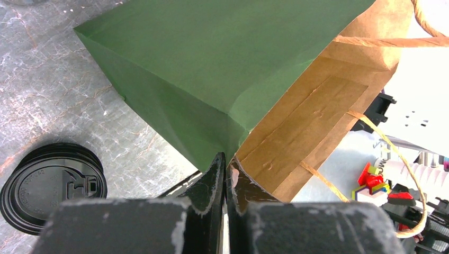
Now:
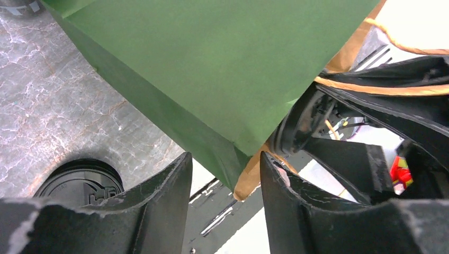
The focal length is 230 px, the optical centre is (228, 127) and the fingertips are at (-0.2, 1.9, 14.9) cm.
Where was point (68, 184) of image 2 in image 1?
[46, 170]
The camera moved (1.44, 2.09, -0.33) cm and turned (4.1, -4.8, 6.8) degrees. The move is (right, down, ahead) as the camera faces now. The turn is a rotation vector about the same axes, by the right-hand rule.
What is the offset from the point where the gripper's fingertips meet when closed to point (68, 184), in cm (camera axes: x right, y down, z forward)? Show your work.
In image 1: (46, 170)
Lens distortion: small
Without the rotation = (46, 170) rotated by (-4.1, 4.8, -6.8) degrees = (79, 204)
Disparity in y = 204 - 184 = 20 px
Pixels from centre = 204 - 127 = 77 px
Depth = (focal length * move down - pixels from centre * move ahead) / disparity = (230 * 2.09 - 77 * (-0.33)) / 20 = (480.7 - (-25.41)) / 20 = 506.11 / 20 = 25.3 cm
Right of the camera ≈ -17.8 cm
Down from the camera ≈ 6.3 cm
From the fingertips = (right, down, depth) - fingertips = (-17.8, 6.3, 25.3) - (-0.2, 1.9, 14.9) = (-17.6, 4.4, 10.4) cm
If I closed now, would that point be between the fingertips? no
